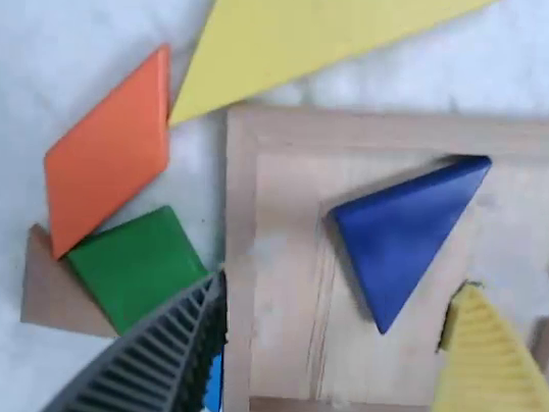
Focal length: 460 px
Where along the depth axis is the tray at (239, 266), counting from the camera?
[A] 10 cm
[B] 22 cm
[C] 15 cm
C
The spot at (140, 222) and the spot at (75, 360): which one is nearer to the camera?
[A] the spot at (75, 360)
[B] the spot at (140, 222)
B
Need depth of the spot at (309, 275) from the camera.
[A] 2 cm
[B] 3 cm
[C] 7 cm
[D] 16 cm
D
Where along the depth axis is the spot at (15, 279), counting from the camera?
[A] 16 cm
[B] 23 cm
A
30 cm — is the spot at (82, 248) closer than that to the camera?
[A] Yes
[B] No
A
From where this photo was taken, how far away is the spot at (462, 227)?
[A] 15 cm
[B] 31 cm
[C] 7 cm
[D] 3 cm
A
